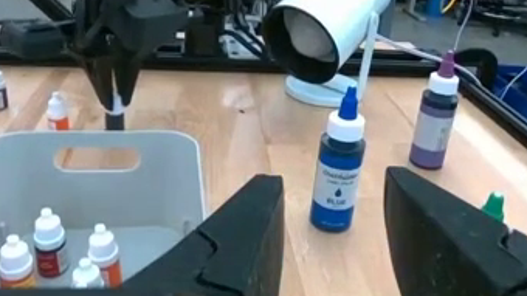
If they were matching objects, which would take up fewer pixels in this wrist-camera shot, the purple bottle located at <440, 98> or the white cap located at <16, 258>?
=> the purple bottle
In standard image coordinates, where y grows downward, which of the purple bottle located at <440, 98> or the white cap located at <16, 258> has the smaller y value?
=> the purple bottle
Would cropping away the left half of the photo leave the purple bottle located at <440, 98> in it?
=> yes
If the gripper drifted off the blue bottle located at <343, 144> and ended up over the white cap located at <16, 258>, which way did it drift, left or right?
=> left
If the purple bottle located at <440, 98> started tipping sideways toward the blue bottle located at <343, 144>, which side of the purple bottle located at <440, 98>, right or left as the camera sees it, would need a brace?
=> left
Trimming the picture strip by strip from its bottom, does the blue bottle located at <343, 144> survive longer than the purple bottle located at <440, 98>?
=> no
